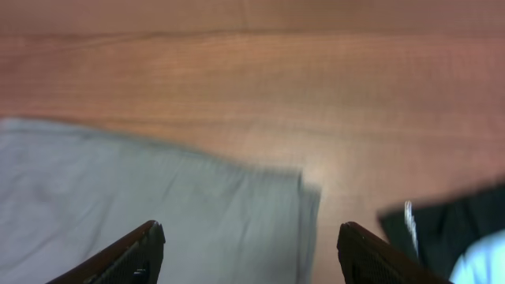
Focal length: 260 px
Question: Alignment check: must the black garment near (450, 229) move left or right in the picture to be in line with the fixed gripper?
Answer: left

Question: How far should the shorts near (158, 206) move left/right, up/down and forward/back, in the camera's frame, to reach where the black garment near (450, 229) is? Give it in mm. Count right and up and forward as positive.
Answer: [+348, -9, -70]

